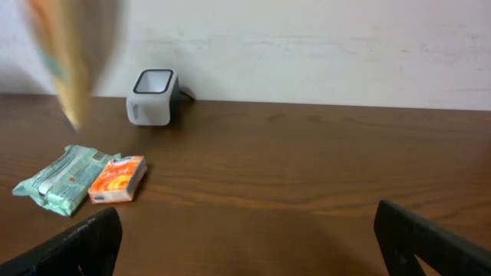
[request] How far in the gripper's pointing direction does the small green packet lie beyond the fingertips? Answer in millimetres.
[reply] 182
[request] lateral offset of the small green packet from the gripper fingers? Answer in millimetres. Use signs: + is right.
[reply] -235
